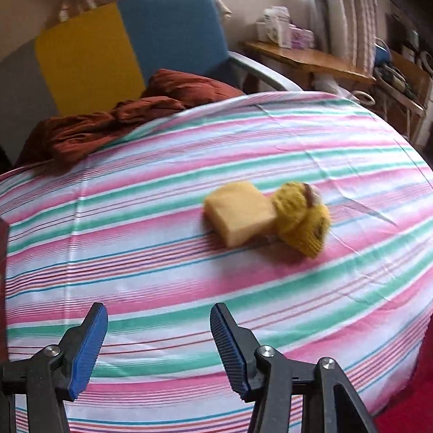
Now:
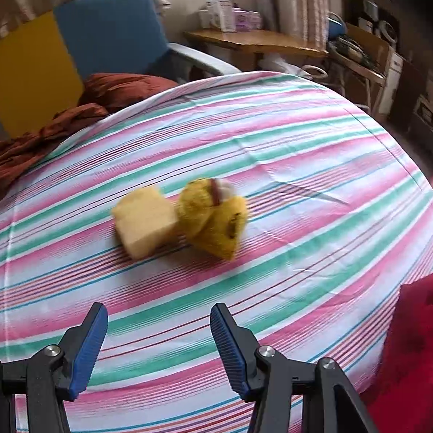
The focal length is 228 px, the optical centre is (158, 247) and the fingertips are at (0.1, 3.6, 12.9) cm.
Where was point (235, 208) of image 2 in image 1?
[322, 213]
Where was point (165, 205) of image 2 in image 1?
[263, 200]
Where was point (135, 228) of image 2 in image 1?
[236, 217]
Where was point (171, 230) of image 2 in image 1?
[269, 224]
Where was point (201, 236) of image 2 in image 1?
[293, 233]
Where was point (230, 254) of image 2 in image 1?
[316, 253]
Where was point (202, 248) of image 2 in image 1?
[292, 245]
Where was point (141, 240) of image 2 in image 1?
[243, 228]
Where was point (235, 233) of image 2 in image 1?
[321, 235]
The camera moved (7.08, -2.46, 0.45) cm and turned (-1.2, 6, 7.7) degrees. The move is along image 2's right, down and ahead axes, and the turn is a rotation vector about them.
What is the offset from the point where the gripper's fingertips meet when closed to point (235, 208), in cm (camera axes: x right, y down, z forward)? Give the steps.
Same point in image 1: (322, 213)
Lens distortion: too large to triangulate
Estimated depth ≈ 18.7 cm
Right of the camera ≈ 6.6 cm
Down from the camera ≈ -3.3 cm
Offset = (right, down, depth) - fingertips = (6.6, -3.3, 18.7) - (0.1, 3.6, 12.9) = (6.5, -6.9, 5.8) cm
Would the fingertips close on that exact spot? no
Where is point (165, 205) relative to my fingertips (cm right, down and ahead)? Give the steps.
Same point in image 1: (263, 200)
Lens distortion: too large to triangulate
Estimated depth ≈ 21.2 cm
Right of the camera = (x - centre x) * depth / focal length = (165 - 158) * 21.2 / 228 = 0.7 cm
Down from the camera = (y - centre y) * depth / focal length = (205 - 247) * 21.2 / 228 = -3.9 cm
Offset = (right, down, depth) - fingertips = (0.7, -3.9, 21.2) - (0.1, 3.6, 12.9) = (0.6, -7.5, 8.3) cm
Would the fingertips close on that exact spot? no
